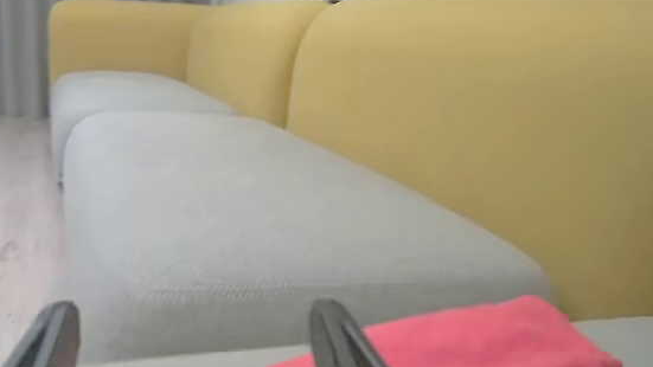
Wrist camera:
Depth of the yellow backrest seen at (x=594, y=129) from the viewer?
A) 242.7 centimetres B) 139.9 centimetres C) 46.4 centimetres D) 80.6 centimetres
D
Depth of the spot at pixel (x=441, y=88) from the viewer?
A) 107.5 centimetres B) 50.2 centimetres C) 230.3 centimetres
A
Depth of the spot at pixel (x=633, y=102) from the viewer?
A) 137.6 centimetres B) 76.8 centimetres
B
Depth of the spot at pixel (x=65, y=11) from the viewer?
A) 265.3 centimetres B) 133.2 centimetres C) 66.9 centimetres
A
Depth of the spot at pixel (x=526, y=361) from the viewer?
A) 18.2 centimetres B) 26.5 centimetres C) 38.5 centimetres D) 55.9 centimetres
B
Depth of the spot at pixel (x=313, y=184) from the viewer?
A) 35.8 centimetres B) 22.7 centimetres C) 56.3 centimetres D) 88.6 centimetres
D
